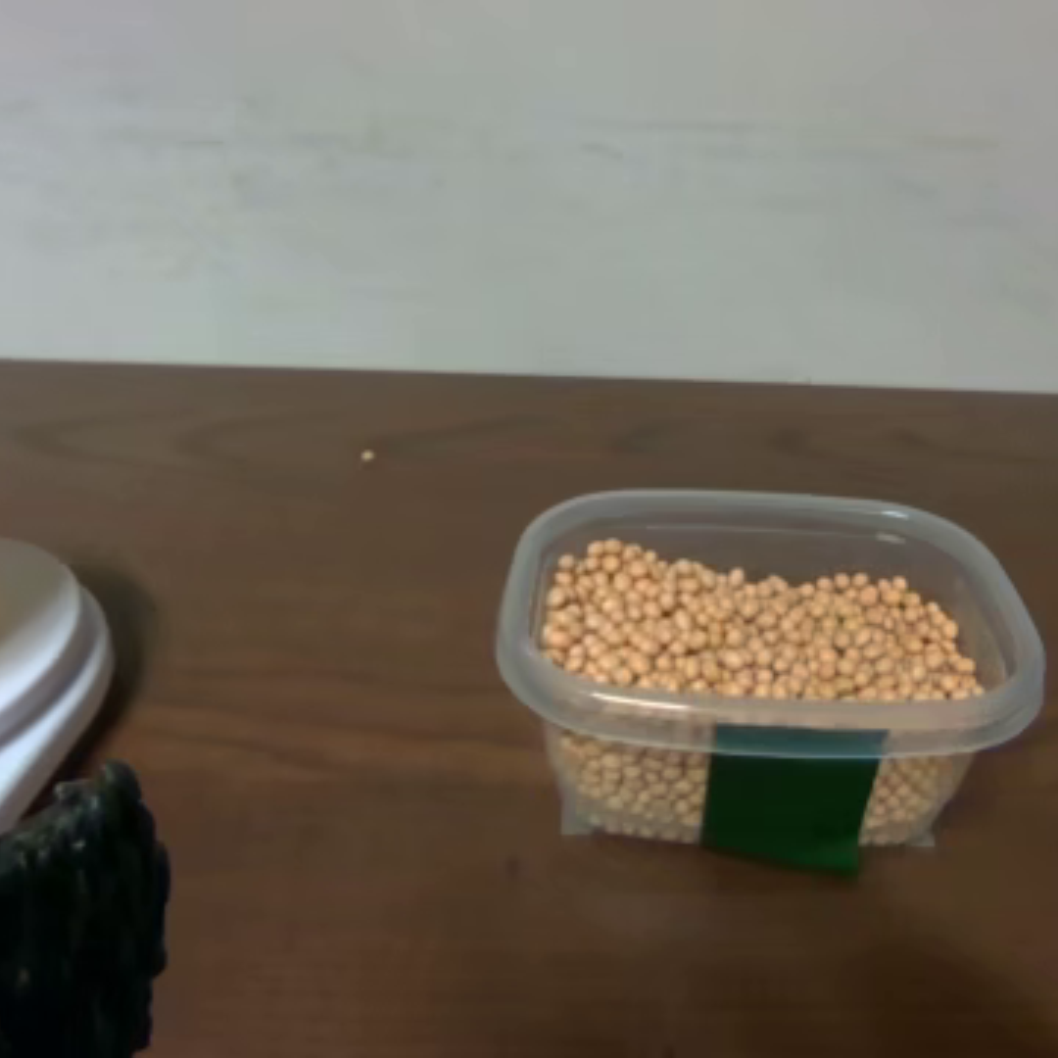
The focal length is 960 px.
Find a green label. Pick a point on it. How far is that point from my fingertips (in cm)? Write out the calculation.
Where the fingertips would meet: at (612, 874), depth ~ 9.5 cm
Green label: at (789, 777), depth ~ 26.6 cm
Forward = object depth - fingertip depth = 26.6 - 9.5 = 17.1 cm
Right of the fingertips ~ 4.9 cm
Down from the fingertips ~ 3.6 cm
Total distance = sqrt(forward**2 + right**2 + down**2) = sqrt(17.1**2 + 4.9**2 + 3.6**2) = 18.1 cm
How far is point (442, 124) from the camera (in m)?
0.545
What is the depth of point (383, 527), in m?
0.456
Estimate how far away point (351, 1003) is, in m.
0.255
